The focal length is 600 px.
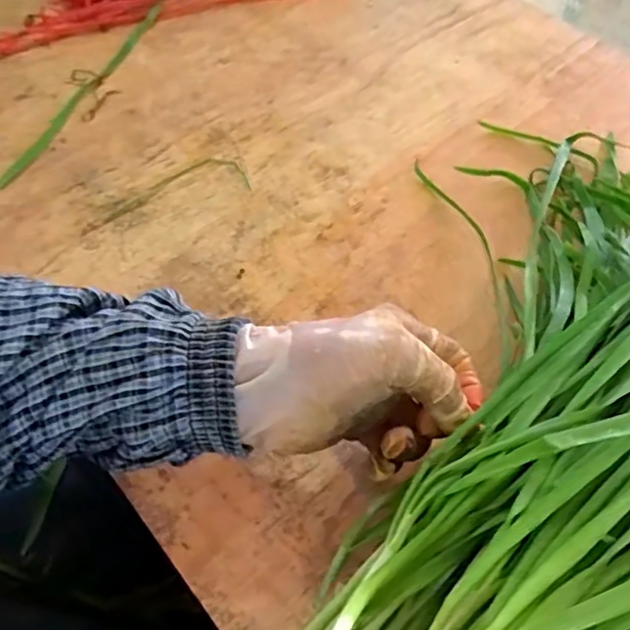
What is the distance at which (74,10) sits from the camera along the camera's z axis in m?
0.558

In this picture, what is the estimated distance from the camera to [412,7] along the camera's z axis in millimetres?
613

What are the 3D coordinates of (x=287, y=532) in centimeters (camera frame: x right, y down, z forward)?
(-1.5, 11.6, 32.4)

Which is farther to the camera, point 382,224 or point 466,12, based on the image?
point 466,12

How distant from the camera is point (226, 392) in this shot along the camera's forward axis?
0.825 ft

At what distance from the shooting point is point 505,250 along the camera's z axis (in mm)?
424

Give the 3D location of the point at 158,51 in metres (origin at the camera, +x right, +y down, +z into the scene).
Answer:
(-0.144, -0.245, 0.555)

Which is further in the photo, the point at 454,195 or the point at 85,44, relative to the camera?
the point at 85,44

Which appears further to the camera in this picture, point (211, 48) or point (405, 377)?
point (211, 48)

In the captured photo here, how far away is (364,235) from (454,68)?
0.236m

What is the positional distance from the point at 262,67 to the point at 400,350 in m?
0.392

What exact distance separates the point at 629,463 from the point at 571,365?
54 millimetres

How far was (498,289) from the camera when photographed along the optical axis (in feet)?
1.354

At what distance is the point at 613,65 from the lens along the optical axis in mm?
583

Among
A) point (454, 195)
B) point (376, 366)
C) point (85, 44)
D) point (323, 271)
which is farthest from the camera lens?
point (85, 44)

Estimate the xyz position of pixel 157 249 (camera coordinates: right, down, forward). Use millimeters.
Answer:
(-111, -46, 427)

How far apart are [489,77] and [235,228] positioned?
0.958ft

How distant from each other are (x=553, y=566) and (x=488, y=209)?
0.301 m

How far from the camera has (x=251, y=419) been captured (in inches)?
10.16

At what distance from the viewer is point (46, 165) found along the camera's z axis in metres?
0.466

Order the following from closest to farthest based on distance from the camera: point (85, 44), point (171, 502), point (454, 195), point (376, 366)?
point (376, 366), point (171, 502), point (454, 195), point (85, 44)

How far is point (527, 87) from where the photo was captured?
54.2cm

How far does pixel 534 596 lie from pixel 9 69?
0.563 m
